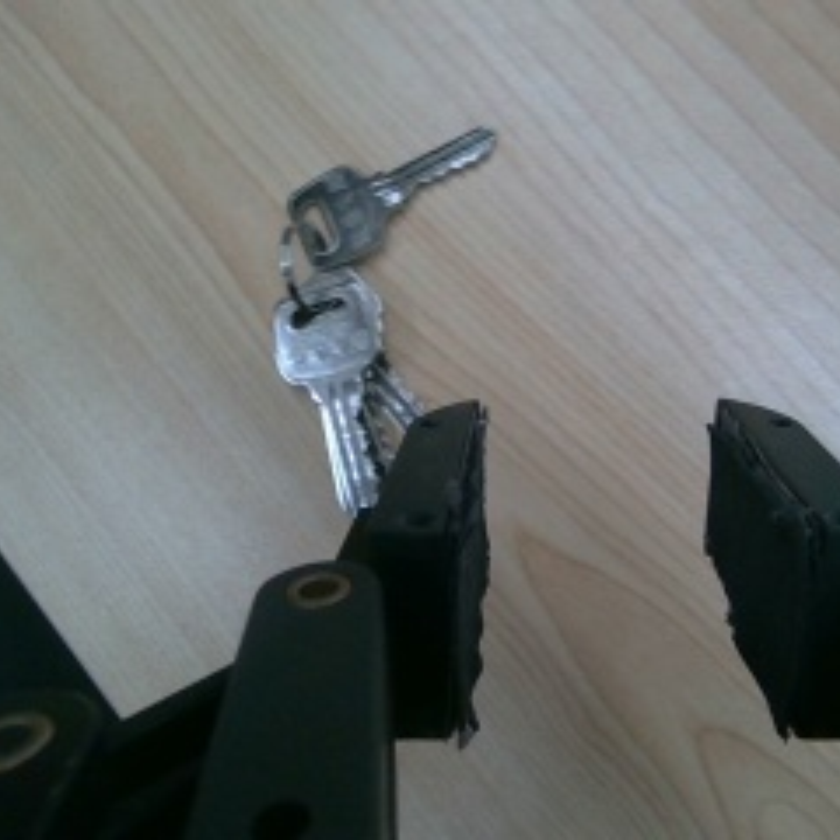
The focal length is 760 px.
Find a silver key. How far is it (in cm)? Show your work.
Position in the image: (351, 201)
Opposite edges: (307, 232), (495, 139)
Size in pixels = sqrt((495 - 307)^2 + (232 - 139)^2) = 210 px
Real size ≈ 5.0 cm
Distance from the camera = focal length * real size / size in pixels = 760 * 5.0 / 210 = 18.1 cm
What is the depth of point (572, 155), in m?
0.176
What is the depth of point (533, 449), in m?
0.172
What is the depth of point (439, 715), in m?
0.077
